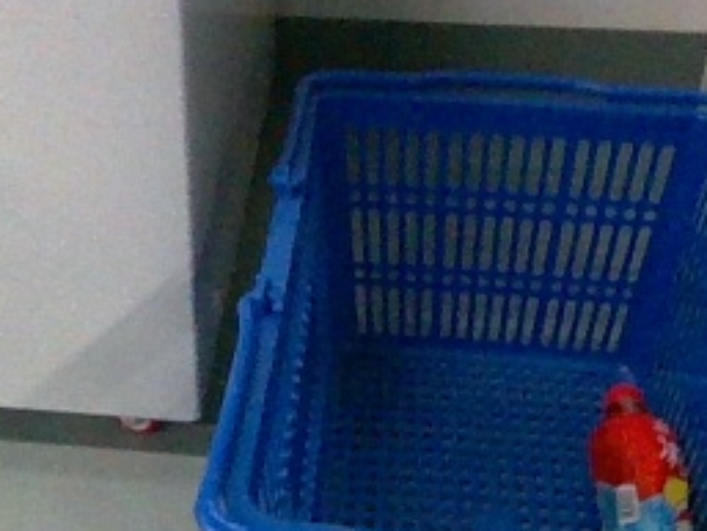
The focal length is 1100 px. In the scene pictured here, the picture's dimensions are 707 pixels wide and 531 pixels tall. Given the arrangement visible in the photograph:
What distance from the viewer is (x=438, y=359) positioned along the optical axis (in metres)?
0.92

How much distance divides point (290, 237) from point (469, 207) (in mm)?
233

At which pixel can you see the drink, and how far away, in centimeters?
(642, 471), 76.9 centimeters

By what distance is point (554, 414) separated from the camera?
2.881 ft

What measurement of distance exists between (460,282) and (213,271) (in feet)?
0.69

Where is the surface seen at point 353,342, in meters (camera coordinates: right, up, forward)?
(-0.002, -0.063, 0.925)

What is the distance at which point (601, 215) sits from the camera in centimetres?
86.0

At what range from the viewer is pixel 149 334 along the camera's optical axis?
751mm

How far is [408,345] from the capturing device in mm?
932

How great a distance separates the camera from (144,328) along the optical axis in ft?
2.45

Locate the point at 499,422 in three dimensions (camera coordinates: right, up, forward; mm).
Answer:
(110, -119, 871)

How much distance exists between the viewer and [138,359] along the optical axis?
764 millimetres

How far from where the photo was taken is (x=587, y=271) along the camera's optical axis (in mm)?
891
